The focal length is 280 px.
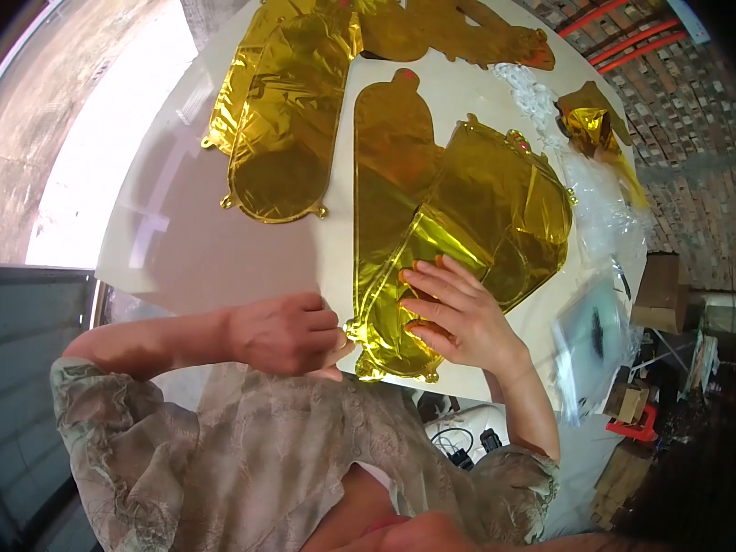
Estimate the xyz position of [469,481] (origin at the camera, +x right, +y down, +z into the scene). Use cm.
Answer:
(12.2, 23.7, 25.1)

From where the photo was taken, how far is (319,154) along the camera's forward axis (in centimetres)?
30.9

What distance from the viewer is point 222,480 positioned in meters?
0.156

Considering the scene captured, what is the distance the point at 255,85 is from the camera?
11.23 inches

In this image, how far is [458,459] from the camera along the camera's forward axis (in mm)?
691

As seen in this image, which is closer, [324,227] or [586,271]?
[324,227]

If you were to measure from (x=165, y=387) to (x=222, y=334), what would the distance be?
1.178m

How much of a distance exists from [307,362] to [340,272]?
0.361 ft

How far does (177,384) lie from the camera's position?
96.3 centimetres

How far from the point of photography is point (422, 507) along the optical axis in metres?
0.189

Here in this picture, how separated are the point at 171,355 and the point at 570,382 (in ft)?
1.912

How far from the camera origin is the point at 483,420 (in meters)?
0.756

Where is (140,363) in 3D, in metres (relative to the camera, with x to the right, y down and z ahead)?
(-0.223, 0.082, 0.201)

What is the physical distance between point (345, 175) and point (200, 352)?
24.9 cm

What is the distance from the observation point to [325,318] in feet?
0.831

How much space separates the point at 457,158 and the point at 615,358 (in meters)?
0.547

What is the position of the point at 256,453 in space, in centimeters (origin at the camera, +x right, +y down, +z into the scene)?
(-9.5, 15.0, 19.3)

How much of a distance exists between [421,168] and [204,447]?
0.384 meters

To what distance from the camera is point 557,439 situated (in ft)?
0.973
